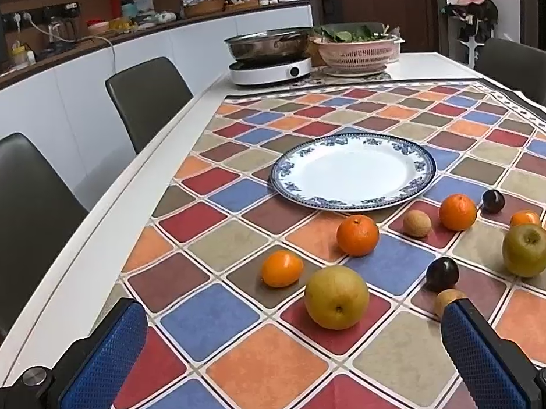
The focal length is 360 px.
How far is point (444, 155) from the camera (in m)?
0.494
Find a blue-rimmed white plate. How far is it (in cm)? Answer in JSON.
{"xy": [344, 170], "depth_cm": 48.2}
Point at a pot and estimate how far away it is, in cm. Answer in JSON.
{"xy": [286, 42], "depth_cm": 90.1}
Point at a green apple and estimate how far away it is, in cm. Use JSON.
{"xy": [525, 246], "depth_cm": 25.4}
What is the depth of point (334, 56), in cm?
93.0
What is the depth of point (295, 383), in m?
0.228
